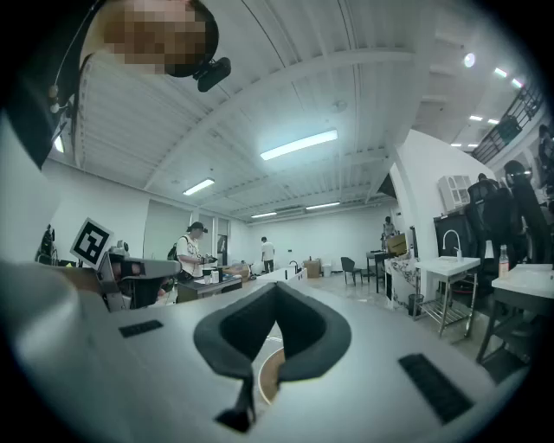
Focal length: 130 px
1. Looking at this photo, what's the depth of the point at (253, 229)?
It's 5.91 meters away.
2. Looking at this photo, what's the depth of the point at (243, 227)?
It's 5.78 meters away.
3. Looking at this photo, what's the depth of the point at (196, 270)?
It's 1.58 meters away.
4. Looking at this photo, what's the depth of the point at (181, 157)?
It's 2.08 meters away.
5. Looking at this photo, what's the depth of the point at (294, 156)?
It's 2.42 meters away.
